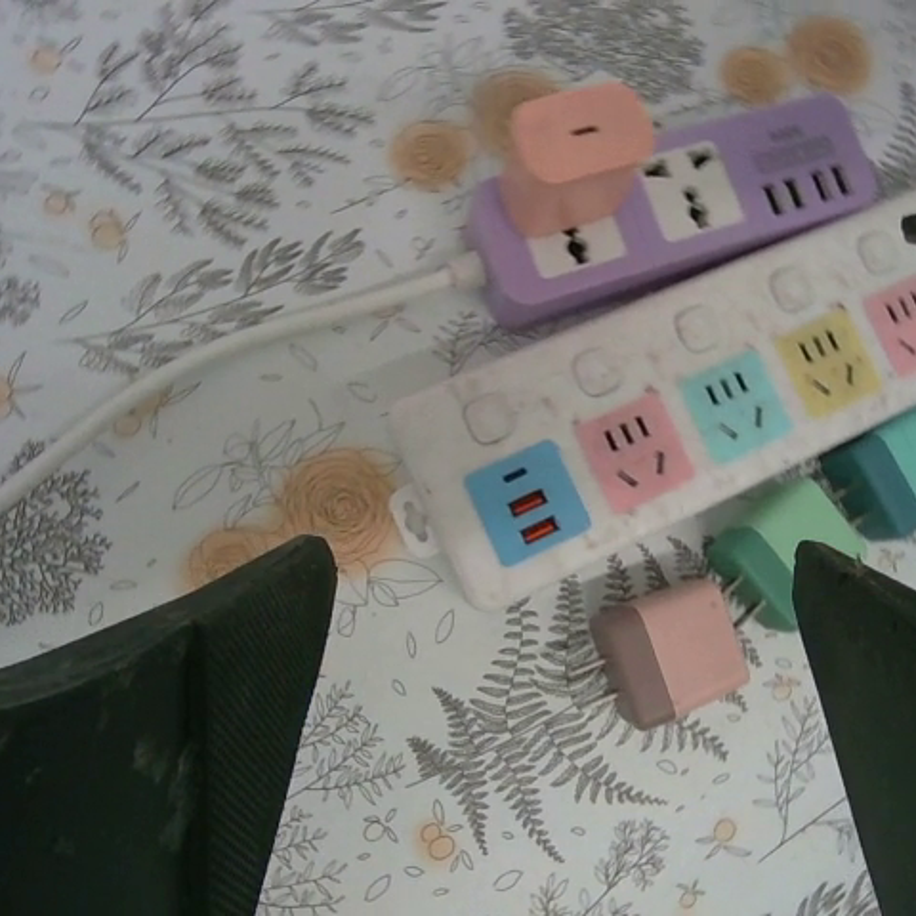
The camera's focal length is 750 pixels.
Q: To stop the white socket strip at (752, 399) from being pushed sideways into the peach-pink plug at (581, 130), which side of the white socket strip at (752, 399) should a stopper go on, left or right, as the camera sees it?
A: Left
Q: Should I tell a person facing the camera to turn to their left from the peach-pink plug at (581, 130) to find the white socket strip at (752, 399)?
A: Yes
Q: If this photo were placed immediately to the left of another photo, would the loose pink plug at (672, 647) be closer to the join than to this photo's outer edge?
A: Yes
